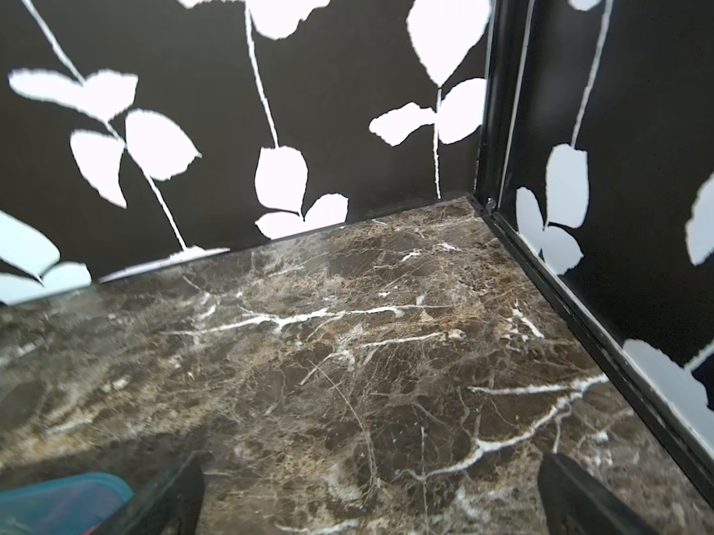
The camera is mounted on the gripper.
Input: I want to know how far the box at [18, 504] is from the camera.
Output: 24.5 centimeters
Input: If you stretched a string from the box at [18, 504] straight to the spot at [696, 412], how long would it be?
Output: 53.5 centimeters
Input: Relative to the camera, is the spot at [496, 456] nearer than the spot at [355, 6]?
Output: yes
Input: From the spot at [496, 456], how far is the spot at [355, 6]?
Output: 43.9 centimeters
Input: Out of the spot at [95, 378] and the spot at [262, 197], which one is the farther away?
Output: the spot at [262, 197]
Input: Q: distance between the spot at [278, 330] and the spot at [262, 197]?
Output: 20.4 centimeters
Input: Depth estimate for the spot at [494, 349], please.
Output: 32.2 centimeters
